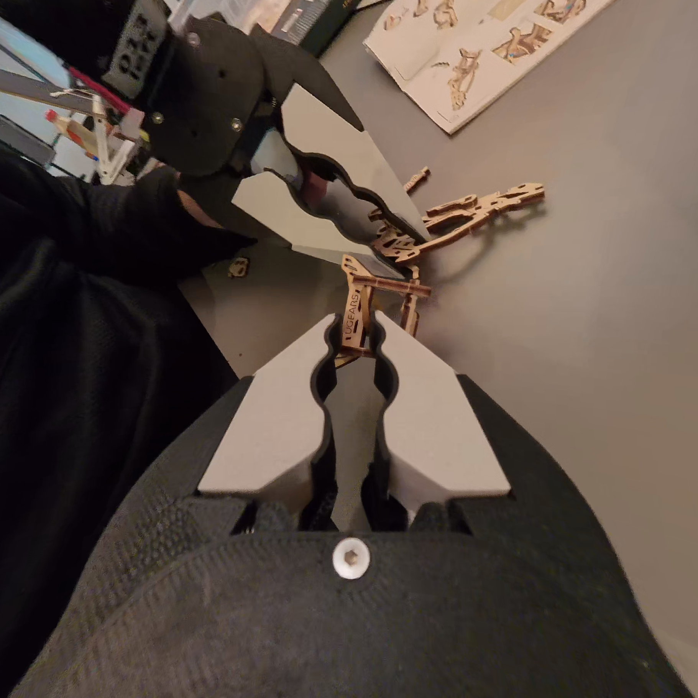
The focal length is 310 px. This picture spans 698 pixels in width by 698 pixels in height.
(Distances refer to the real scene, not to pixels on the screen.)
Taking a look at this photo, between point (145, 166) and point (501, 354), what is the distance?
3.044ft

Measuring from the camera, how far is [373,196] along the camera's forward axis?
158 millimetres

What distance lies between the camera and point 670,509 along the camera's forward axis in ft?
0.315

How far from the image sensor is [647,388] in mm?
108

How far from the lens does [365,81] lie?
0.293 meters

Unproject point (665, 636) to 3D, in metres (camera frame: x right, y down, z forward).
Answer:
(0.093, 0.084, 0.089)

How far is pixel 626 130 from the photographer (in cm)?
14.0

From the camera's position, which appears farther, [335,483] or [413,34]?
[413,34]

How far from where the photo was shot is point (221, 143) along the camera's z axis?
158 mm

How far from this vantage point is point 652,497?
9.9 cm

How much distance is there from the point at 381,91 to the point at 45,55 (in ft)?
17.554

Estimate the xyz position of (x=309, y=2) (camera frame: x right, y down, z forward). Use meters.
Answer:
(-0.048, -0.424, 0.374)

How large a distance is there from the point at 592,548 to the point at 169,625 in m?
0.069

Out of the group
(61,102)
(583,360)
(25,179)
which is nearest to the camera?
(583,360)

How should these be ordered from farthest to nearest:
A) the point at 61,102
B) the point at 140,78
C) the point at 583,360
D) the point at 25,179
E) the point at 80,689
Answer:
the point at 61,102
the point at 25,179
the point at 140,78
the point at 583,360
the point at 80,689

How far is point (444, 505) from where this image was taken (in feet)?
0.206

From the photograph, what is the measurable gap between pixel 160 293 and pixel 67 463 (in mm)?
211

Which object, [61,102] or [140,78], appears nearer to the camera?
[140,78]

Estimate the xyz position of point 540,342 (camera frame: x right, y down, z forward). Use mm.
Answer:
(84, -3, 133)

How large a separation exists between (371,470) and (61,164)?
15.870ft

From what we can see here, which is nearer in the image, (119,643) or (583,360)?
(119,643)

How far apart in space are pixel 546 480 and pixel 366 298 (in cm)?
9.5

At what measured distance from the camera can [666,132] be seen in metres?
0.130
